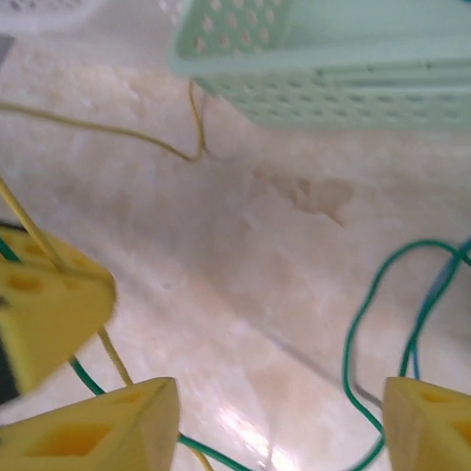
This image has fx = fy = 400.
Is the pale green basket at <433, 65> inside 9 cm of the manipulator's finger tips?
nope

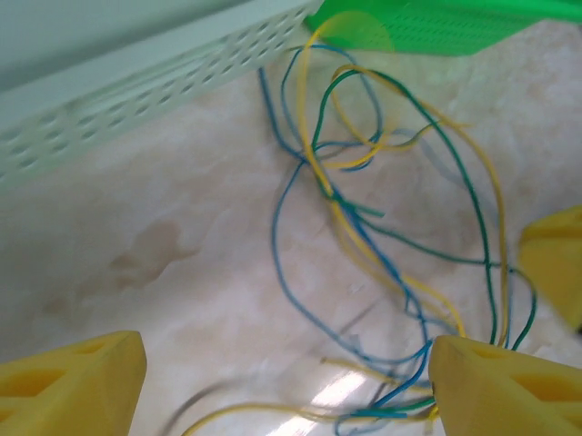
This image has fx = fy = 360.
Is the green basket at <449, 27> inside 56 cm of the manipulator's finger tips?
yep

